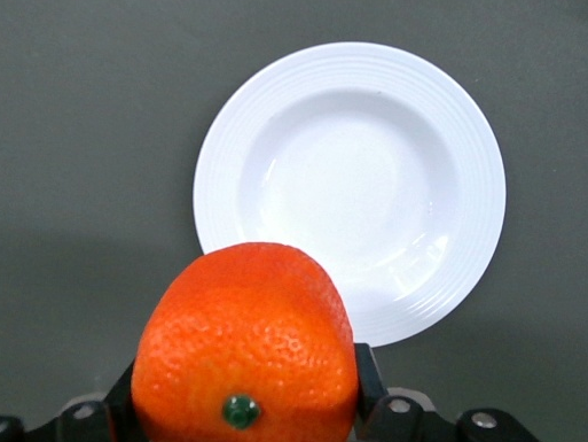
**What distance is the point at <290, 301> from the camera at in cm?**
12.3

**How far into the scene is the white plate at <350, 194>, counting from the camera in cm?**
33.7

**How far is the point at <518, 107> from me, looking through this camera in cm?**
32.8

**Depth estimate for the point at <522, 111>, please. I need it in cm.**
32.8

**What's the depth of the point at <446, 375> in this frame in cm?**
36.8

